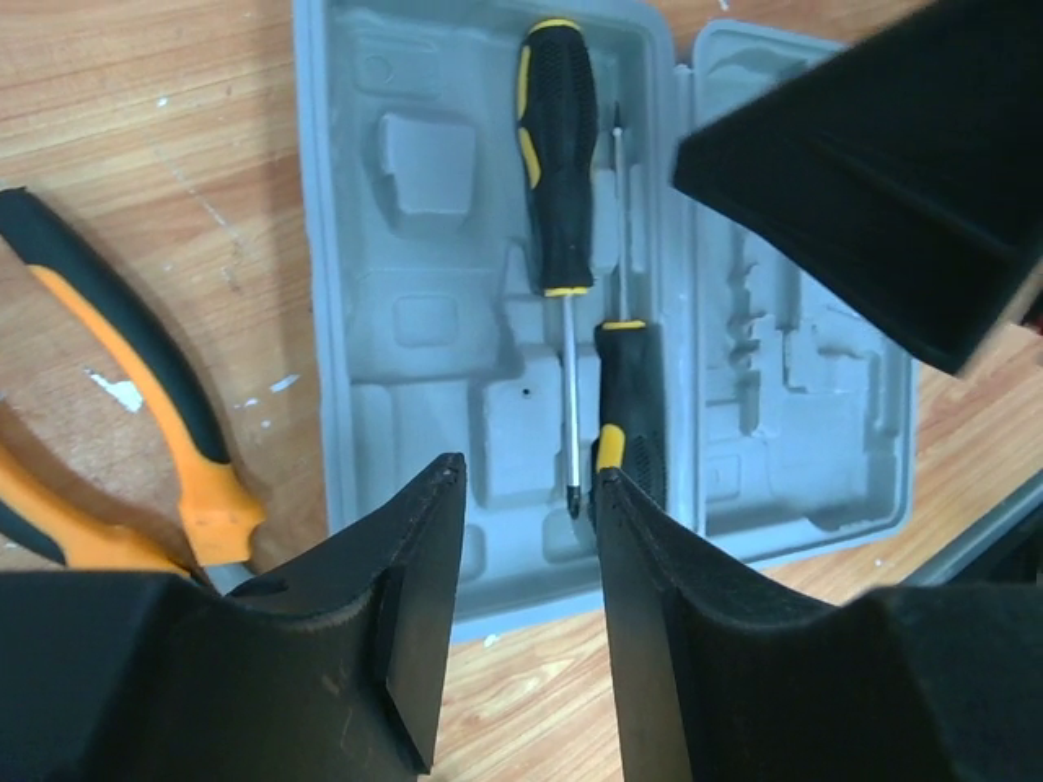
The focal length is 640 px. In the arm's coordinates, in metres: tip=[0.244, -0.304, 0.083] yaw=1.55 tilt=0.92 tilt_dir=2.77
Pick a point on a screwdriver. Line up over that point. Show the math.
Screwdriver: at (556, 74)
Going straight down, the gripper lands at: (451, 447)
Error right in the image ~ 0.025 m
Error up in the image ~ 0.117 m
Image right, in the arm's axes = (cos(yaw), sin(yaw)) = (cos(1.55), sin(1.55)) = (0.021, 1.000)
Image up, in the arm's axes = (-sin(yaw), cos(yaw)) = (-1.000, 0.021)
Move = error right * image right + error up * image up = 0.025 * (0.021, 1.000) + 0.117 * (-1.000, 0.021) = (-0.116, 0.027) m
Goal = tip + move = (0.244, -0.304) + (-0.116, 0.027) = (0.128, -0.277) m
Distance to move = sqrt((-0.116)**2 + 0.027**2) = 0.119 m
Already lined up (within 0.02 m)? 0.119 >= 0.02, so no
